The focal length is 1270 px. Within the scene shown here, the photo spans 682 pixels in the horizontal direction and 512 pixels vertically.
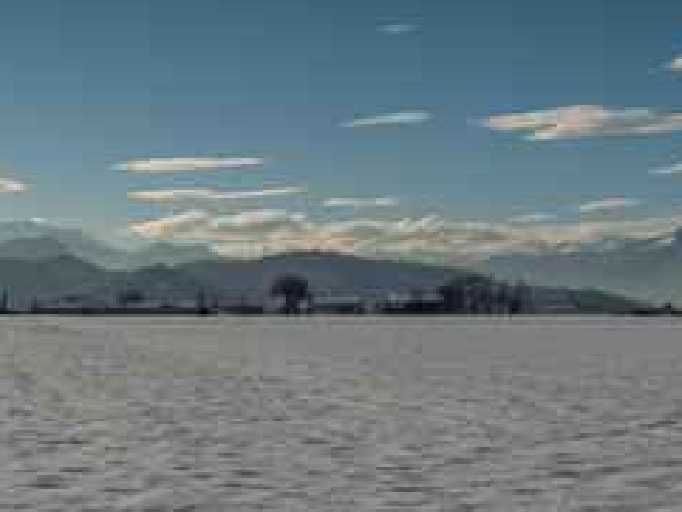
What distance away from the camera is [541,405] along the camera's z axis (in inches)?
778

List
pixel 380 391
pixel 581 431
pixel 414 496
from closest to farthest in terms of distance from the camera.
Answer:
pixel 414 496 < pixel 581 431 < pixel 380 391

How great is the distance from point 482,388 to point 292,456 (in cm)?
1113

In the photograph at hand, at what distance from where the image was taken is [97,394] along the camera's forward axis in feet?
70.3

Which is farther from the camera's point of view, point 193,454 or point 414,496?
point 193,454

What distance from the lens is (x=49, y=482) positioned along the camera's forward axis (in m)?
11.0

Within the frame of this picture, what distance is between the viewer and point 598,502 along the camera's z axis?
1028 cm

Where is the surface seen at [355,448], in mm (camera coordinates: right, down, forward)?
(135, 2102, 13874)

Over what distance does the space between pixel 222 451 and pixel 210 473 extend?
1.78m

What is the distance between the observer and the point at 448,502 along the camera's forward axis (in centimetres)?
1019

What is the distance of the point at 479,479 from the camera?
1154 centimetres

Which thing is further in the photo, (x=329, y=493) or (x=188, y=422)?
(x=188, y=422)

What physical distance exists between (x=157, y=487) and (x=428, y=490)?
2.32 m

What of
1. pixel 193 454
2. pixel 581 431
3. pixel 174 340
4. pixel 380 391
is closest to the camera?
pixel 193 454

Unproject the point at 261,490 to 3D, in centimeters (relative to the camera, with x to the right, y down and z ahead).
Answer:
(-68, 199, 1071)

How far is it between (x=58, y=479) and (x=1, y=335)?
171 ft

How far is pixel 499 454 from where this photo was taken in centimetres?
1348

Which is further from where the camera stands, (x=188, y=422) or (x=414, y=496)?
(x=188, y=422)

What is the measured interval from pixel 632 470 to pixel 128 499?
16.1ft

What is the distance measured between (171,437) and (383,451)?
2732 millimetres

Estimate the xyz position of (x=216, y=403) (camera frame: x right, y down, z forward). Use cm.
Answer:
(-200, 234, 2001)

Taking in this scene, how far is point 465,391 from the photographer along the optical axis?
22.9 m

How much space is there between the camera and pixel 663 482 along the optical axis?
11.5 metres
